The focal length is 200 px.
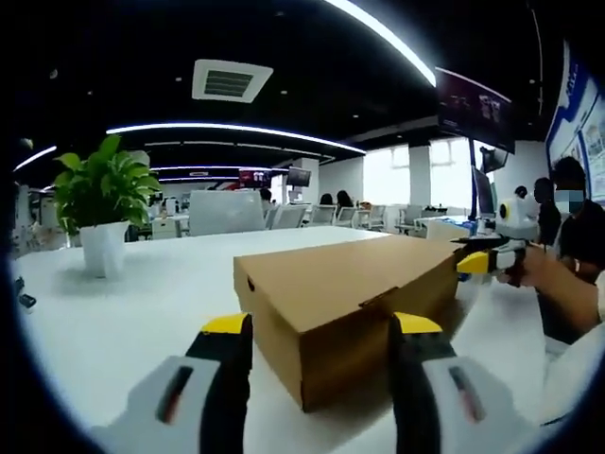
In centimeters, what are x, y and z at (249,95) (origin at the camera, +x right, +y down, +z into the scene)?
(-95.6, -190.1, 223.0)

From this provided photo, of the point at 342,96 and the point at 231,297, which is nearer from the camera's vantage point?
the point at 231,297

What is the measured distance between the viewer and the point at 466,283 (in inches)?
12.38

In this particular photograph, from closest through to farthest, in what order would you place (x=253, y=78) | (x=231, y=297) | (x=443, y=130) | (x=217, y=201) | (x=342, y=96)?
(x=231, y=297) < (x=443, y=130) < (x=217, y=201) < (x=253, y=78) < (x=342, y=96)

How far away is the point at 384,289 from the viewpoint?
12.9 cm

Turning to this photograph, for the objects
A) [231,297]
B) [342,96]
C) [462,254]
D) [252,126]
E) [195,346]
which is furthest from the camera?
[252,126]

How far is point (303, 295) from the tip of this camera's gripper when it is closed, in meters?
0.010

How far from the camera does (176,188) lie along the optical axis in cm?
475.8

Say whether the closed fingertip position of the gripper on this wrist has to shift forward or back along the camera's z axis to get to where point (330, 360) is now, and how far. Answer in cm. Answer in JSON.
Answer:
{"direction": "back", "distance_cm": 2.7}

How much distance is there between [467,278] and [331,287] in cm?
37.3

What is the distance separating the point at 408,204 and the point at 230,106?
4.609 metres

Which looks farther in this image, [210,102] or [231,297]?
[210,102]

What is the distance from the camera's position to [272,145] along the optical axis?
504.4 centimetres

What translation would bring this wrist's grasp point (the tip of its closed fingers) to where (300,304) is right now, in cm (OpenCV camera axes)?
(-0.7, -0.6, -1.2)

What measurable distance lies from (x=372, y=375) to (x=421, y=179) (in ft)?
17.489

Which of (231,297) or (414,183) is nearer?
(231,297)

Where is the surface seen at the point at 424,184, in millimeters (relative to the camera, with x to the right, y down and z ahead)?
(2780, -1139, 4478)

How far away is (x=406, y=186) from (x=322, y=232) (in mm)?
4617

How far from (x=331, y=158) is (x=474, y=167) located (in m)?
6.032

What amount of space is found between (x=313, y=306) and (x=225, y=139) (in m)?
5.304

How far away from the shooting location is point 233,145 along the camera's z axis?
4681 mm

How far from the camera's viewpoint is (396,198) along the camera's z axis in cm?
512.8

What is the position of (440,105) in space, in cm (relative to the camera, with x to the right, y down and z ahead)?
(58.1, -57.8, 65.7)

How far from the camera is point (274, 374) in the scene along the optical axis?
145mm

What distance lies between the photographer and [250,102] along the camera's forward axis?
2695 mm

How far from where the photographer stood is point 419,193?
4607 millimetres

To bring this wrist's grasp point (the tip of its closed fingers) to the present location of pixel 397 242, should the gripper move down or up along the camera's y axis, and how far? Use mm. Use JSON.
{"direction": "up", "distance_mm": 30}
